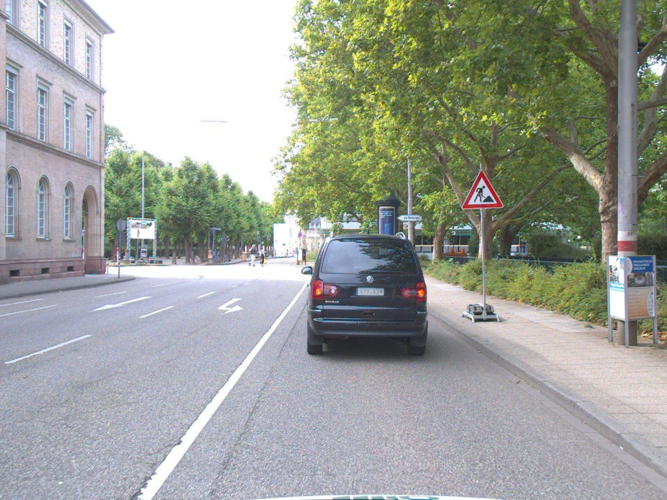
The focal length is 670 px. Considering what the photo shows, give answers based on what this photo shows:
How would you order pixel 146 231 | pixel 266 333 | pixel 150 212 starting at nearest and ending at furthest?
1. pixel 266 333
2. pixel 146 231
3. pixel 150 212

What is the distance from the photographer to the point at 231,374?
8089 millimetres

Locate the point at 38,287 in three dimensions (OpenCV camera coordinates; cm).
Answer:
(-1123, 136, 2591)

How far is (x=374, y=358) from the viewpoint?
31.0ft

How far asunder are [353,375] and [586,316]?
6.48 m

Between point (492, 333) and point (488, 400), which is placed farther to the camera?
point (492, 333)

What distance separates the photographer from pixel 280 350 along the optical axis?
10.2 meters

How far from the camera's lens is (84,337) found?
11.2 m

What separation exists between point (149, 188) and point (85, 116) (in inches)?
1444

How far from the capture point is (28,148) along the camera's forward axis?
29654 millimetres

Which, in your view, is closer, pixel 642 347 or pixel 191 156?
pixel 642 347

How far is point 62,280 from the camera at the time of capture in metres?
31.7

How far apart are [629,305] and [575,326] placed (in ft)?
8.72

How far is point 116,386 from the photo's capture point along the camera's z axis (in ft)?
23.9

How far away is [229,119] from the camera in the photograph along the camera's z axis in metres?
38.6

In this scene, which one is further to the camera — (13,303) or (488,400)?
(13,303)

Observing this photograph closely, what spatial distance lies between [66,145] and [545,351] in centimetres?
3062

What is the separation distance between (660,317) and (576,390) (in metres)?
3.71

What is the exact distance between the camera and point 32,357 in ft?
30.1

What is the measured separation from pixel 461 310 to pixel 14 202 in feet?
70.0

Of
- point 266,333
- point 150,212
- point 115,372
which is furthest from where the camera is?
point 150,212

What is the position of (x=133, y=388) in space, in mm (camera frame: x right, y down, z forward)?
(-2146, 1411, 7283)

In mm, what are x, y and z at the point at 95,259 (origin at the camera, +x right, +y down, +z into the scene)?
(-13494, 521, 38530)
